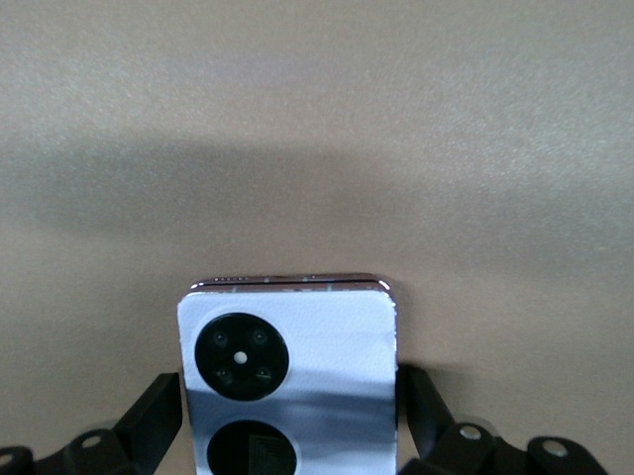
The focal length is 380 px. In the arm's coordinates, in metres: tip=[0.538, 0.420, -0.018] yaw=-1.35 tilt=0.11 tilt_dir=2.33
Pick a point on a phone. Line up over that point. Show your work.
Phone: pixel (289, 356)
Spot straight below the gripper: (294, 378)
Error right in the picture ~ 0.004 m
Error up in the picture ~ 0.027 m
Picture right, in the arm's axes = (cos(yaw), sin(yaw)) = (cos(-1.35), sin(-1.35)) = (0.219, -0.976)
Picture up, in the arm's axes = (-sin(yaw), cos(yaw)) = (0.976, 0.219)
Move = error right * picture right + error up * picture up = 0.004 * (0.219, -0.976) + 0.027 * (0.976, 0.219) = (0.027, 0.002) m
Target = tip + move = (0.538, 0.420) + (0.027, 0.002) = (0.565, 0.422) m
Length of the move = sqrt(0.027**2 + 0.002**2) = 0.027 m
Lined up before the move (within 0.02 m)? 0.027 >= 0.02, so no
